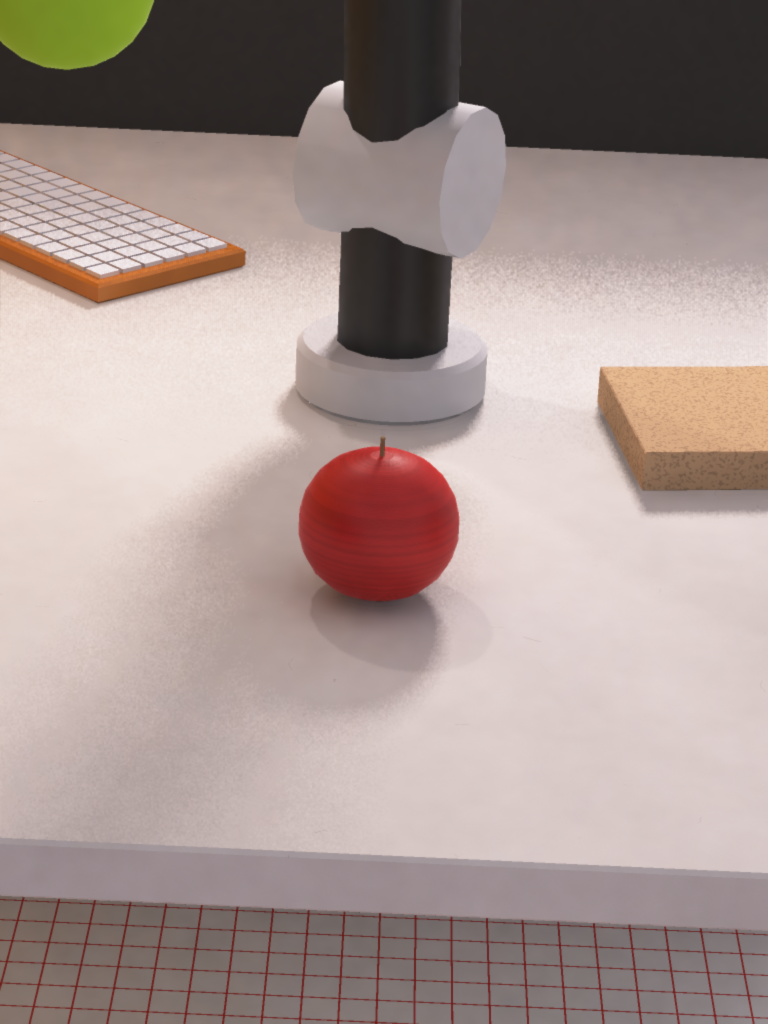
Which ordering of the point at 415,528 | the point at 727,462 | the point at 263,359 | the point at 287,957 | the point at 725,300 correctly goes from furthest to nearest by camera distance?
the point at 287,957 > the point at 725,300 > the point at 263,359 > the point at 727,462 > the point at 415,528

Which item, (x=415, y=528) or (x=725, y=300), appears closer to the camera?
(x=415, y=528)

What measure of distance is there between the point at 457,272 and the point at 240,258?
154 mm

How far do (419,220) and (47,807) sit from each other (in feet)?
1.670

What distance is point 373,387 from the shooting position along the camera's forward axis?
1588 millimetres

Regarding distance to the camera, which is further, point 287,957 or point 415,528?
point 287,957

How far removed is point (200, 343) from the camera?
5.625 ft

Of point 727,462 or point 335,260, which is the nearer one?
point 727,462

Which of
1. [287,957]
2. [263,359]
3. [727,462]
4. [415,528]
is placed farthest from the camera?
[287,957]

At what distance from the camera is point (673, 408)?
158.1 centimetres

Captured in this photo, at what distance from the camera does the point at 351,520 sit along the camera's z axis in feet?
4.389

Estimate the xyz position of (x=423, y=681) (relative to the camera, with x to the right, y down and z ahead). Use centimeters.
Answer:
(2.0, 8.4, 130.3)

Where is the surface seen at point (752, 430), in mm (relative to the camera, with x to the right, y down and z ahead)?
(218, -48, 1555)

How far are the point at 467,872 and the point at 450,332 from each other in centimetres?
56.7

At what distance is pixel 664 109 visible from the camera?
84.15 inches

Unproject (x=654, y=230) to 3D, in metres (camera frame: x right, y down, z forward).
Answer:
(0.202, -0.211, 1.970)

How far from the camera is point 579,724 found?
127.0 centimetres

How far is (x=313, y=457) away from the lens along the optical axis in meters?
1.552

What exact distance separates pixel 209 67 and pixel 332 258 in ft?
1.065

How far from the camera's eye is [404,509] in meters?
1.338

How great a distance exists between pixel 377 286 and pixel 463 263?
30.2 cm

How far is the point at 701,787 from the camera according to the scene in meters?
1.220

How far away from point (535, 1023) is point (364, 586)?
101.9 cm
